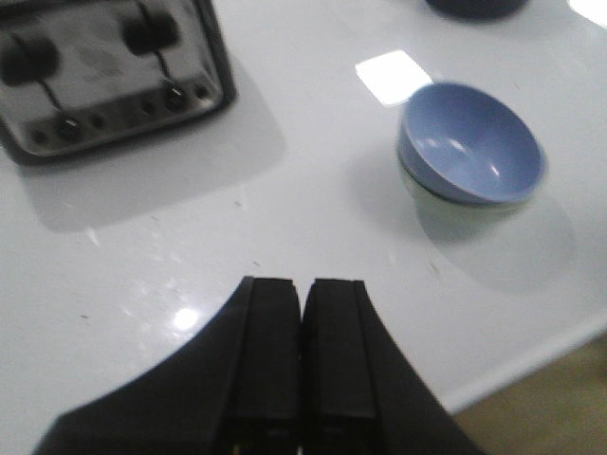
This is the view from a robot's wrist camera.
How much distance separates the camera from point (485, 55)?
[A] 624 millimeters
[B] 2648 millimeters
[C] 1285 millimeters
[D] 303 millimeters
[A]
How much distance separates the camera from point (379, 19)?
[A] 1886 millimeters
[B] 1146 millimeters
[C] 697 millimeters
[C]
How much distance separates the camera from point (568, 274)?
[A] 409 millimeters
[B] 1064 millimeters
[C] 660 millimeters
[A]
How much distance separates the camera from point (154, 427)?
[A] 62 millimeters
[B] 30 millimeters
[A]
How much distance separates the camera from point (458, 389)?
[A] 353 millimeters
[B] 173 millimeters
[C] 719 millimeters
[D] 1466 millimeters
[A]
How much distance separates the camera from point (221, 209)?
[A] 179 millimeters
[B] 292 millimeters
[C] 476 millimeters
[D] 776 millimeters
[C]
